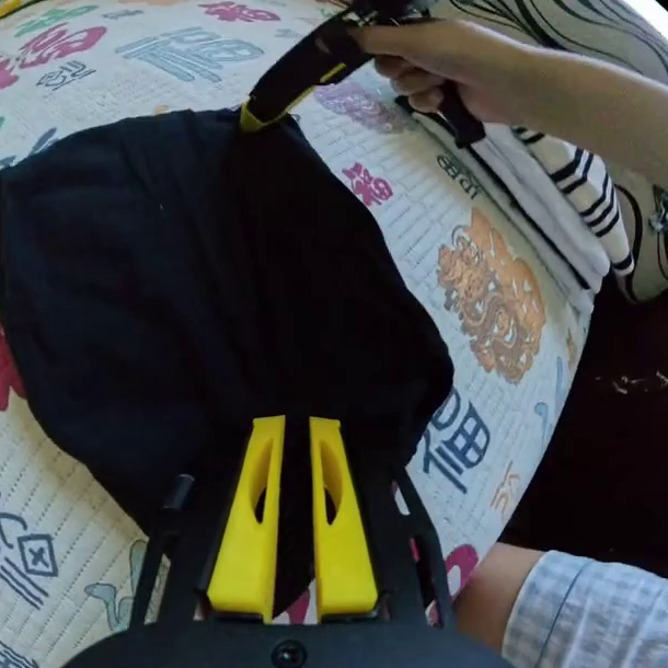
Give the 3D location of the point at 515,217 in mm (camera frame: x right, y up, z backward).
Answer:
(248, 172, -384)

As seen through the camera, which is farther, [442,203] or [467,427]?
[442,203]

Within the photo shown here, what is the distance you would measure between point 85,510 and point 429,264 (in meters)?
0.338

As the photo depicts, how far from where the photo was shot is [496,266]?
1.162 feet

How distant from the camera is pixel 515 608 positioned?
0.629 ft

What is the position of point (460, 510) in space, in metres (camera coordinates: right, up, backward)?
(0.122, -0.154, -0.239)

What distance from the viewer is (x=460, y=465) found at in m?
0.250

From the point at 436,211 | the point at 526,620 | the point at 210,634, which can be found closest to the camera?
the point at 210,634

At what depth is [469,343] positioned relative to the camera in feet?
0.960

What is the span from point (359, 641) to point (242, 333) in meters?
0.168

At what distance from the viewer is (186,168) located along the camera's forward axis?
0.195m

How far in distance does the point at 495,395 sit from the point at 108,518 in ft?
1.133

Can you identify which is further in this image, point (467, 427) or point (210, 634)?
point (467, 427)

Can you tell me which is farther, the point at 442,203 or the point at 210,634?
the point at 442,203

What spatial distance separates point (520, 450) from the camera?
0.296 m

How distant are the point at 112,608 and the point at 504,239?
21.58 inches

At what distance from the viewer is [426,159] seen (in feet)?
1.187

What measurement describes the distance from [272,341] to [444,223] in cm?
24.8

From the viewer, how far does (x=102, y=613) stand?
0.318ft

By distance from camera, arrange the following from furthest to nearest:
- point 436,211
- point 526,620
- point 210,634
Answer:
1. point 436,211
2. point 526,620
3. point 210,634

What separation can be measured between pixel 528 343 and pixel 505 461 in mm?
149

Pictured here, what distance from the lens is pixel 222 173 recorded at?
207mm

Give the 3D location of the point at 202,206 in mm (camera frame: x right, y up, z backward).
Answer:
(-86, 91, -194)
